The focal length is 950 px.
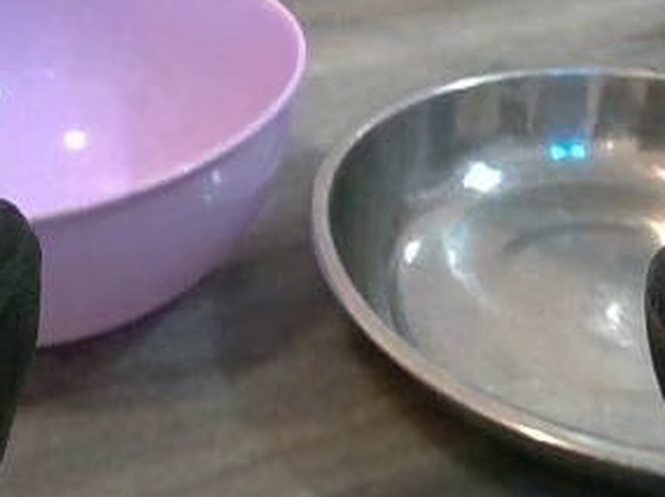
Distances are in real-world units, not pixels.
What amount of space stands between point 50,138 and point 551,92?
149mm

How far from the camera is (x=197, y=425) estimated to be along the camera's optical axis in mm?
216

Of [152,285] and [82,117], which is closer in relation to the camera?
[152,285]

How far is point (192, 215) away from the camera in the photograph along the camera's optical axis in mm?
200

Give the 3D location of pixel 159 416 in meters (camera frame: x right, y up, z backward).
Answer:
(-0.039, -0.038, -0.218)

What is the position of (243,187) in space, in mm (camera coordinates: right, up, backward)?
(-20, 14, -212)

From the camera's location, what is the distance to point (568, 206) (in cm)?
27.1

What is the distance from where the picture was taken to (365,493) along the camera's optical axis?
202 millimetres

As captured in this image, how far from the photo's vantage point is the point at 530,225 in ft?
0.875

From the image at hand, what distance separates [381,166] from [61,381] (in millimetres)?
99

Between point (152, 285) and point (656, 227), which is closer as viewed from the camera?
point (152, 285)

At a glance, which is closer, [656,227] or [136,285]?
[136,285]

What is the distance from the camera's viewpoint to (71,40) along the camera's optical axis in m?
0.278

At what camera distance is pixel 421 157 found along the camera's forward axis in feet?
0.870

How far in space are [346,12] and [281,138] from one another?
0.665 ft

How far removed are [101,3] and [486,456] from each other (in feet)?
0.556

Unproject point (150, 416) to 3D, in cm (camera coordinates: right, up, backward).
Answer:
(-4.2, -3.8, -21.8)

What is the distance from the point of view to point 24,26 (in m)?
0.277

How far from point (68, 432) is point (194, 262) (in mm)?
47

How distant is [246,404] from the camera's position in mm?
220

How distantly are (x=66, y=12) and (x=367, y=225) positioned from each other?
11.4cm
